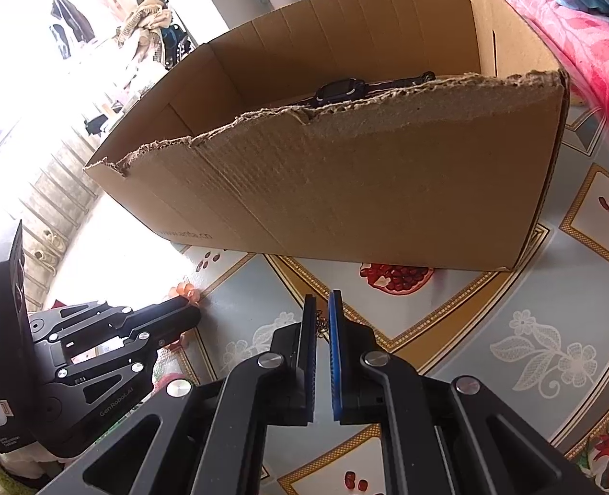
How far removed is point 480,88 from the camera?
0.058m

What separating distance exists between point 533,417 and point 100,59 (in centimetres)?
308.8

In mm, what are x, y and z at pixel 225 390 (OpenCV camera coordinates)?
(-21, 37, 69)

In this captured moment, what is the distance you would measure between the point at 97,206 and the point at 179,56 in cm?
131.0

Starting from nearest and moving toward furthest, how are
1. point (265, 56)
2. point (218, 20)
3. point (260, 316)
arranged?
1. point (260, 316)
2. point (265, 56)
3. point (218, 20)

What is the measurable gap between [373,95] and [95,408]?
318mm

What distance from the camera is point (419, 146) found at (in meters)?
0.082

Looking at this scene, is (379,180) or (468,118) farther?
(379,180)

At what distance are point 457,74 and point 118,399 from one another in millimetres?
367

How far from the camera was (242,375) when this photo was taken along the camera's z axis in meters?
0.075

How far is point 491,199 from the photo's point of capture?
0.091m

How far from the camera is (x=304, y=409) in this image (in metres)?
0.071

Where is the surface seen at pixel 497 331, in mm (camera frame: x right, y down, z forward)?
(94, 43, 119)

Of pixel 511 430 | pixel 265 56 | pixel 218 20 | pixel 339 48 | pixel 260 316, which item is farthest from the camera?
pixel 218 20

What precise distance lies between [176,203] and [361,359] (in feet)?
0.501

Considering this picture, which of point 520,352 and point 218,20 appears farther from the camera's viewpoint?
point 218,20

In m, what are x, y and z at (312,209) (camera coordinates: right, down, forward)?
(0.004, -0.018, 0.136)

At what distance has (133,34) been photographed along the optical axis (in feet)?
4.630

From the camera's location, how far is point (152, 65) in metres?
1.345

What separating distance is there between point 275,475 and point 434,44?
0.354 metres

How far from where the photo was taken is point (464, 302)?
5.33 inches

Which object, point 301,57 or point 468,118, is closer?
point 468,118

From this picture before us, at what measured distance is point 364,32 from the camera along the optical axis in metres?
0.226
